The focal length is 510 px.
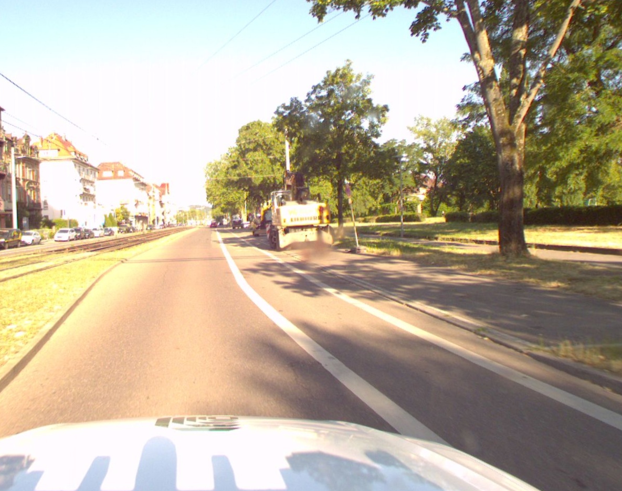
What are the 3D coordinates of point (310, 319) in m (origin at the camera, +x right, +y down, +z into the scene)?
(-0.11, 1.17, 8.44)

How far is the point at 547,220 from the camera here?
3107 cm

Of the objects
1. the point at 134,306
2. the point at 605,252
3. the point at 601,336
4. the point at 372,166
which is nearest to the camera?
the point at 601,336

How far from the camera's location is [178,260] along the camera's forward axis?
2127cm

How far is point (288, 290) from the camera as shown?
12063 mm

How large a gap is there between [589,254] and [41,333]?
612 inches

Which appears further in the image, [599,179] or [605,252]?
[599,179]

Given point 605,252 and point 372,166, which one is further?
point 372,166

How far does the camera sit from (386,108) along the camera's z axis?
1220 inches

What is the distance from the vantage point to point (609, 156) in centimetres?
2335

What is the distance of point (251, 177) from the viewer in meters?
56.3

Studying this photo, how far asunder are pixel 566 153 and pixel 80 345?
20288 mm

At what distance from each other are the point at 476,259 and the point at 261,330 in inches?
376

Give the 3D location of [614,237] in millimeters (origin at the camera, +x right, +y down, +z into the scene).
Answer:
(9240, -291, 19125)

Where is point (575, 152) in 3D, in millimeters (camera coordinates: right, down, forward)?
(9429, -3499, 21934)

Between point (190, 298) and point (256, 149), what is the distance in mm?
54324

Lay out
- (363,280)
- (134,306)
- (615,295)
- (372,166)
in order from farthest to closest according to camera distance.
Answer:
(372,166), (363,280), (615,295), (134,306)

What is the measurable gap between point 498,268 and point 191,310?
8.23 m

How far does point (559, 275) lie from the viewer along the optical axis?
11998 millimetres

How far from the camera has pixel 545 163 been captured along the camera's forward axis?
23.1m

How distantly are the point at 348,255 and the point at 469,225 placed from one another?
15292 millimetres

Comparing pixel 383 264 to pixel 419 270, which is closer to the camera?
pixel 419 270

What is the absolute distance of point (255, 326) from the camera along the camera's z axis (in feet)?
25.4
